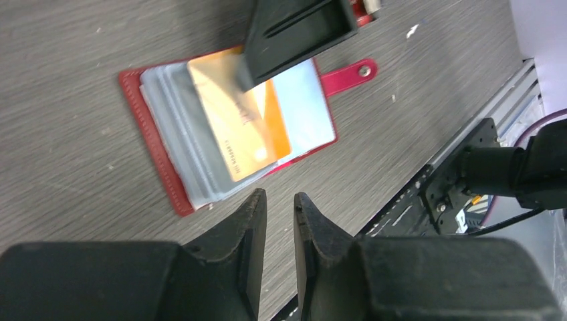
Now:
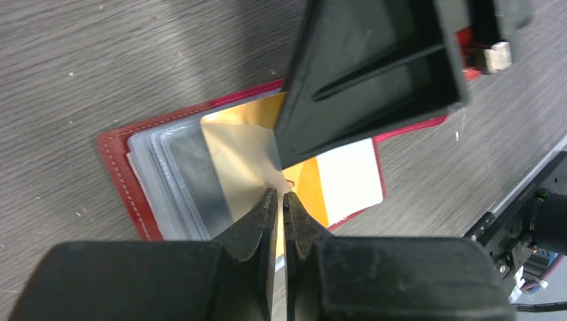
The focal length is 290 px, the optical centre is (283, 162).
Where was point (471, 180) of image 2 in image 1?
[410, 135]
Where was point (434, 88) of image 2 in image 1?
[346, 25]
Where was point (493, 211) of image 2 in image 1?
[432, 163]
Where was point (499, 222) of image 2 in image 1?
[438, 171]
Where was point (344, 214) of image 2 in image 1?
[304, 149]
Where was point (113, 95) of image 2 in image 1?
[128, 47]
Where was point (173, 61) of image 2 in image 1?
[170, 26]
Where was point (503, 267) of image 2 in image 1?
[443, 206]
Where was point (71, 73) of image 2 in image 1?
[98, 30]
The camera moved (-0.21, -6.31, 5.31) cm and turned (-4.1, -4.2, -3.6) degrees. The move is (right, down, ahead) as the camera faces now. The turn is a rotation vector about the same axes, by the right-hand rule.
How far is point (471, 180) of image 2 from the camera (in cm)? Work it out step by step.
In image 1: (410, 135)
Lens distortion: small
With the camera's turn undone = (410, 135) rotated by (4.1, 4.2, 3.6) degrees = (440, 122)
Shift in y = 122 − 180 = -58 px
Pixels from centre = 122 − 162 = -40 px
Depth = (focal length × move down − pixels from centre × move ahead) ÷ shift = (290 × (-6.31) − (-40) × 5.31) ÷ (-58) = (-1829.9 − (-212.4)) ÷ (-58) = -1617.5 ÷ (-58) = 27.9 cm
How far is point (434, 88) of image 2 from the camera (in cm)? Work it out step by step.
In image 1: (346, 25)
Lens distortion: small
With the camera's turn undone = (346, 25) rotated by (4.1, 4.2, 3.6) degrees = (381, 1)
Shift in y = 1 − 88 = -87 px
Pixels from centre = 1 − 162 = -161 px
Depth = (focal length × move down − pixels from centre × move ahead) ÷ shift = (290 × (-6.31) − (-161) × 5.31) ÷ (-87) = (-1829.9 − (-854.91)) ÷ (-87) = -974.99 ÷ (-87) = 11.2 cm
